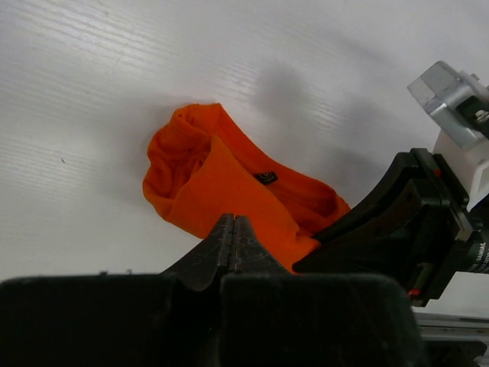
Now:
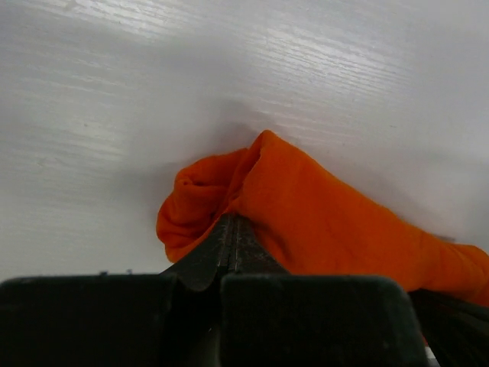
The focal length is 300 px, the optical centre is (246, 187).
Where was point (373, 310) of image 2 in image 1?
on the gripper
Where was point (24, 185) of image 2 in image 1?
[120, 142]
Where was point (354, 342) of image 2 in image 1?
on the gripper
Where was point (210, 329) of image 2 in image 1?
on the gripper
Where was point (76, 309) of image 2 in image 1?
on the gripper
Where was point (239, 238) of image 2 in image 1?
on the gripper
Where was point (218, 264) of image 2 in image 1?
on the gripper
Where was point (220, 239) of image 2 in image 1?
on the gripper
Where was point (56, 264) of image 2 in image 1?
[126, 203]
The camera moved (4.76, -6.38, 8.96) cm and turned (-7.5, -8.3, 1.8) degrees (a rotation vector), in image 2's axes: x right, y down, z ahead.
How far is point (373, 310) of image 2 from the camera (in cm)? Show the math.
Match in image 1: it moves with the camera, so can't triangulate
Estimated depth ≈ 3.1 cm
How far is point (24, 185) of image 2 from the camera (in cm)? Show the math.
Match in image 1: (120, 142)
Lens distortion: small
Without the rotation = (120, 142) rotated by (7.5, 8.3, -1.8) degrees = (164, 107)
Disparity in x = 164 - 24 = 140 px
Pixels from centre = 164 - 246 = -82 px
Depth = (focal length × move right - pixels from centre × move ahead) / disparity = (300 × 4.76 - (-82) × 8.96) / 140 = (1428 - (-734.72)) / 140 = 2162.72 / 140 = 15.4 cm
